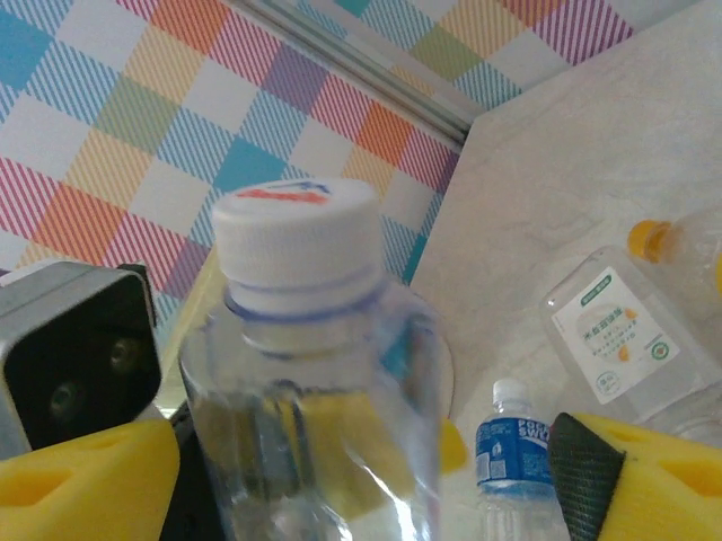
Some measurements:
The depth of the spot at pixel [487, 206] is 60.6 centimetres.
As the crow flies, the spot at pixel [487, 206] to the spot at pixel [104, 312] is 56.1 centimetres.
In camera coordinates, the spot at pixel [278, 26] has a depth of 69.3 centimetres.
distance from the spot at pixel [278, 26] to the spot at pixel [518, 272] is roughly 53.0 centimetres
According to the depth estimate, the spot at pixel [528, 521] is 35.6 centimetres from the camera.
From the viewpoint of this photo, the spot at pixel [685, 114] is 38.8 centimetres away.
